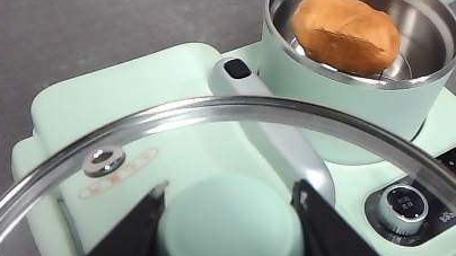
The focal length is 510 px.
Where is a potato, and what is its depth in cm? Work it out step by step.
Position in the image: (352, 37)
Endpoints: (294, 16), (398, 51)
Size in the image = √((398 − 294)² + (51 − 16)²) = 110 px
Actual size ≈ 9.0 cm
Distance from the camera = focal length × actual size / size in the image = 510 × 9.0 / 110 = 41.7 cm
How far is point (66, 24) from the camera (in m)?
0.611
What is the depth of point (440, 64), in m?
0.414
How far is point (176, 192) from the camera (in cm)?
32.3
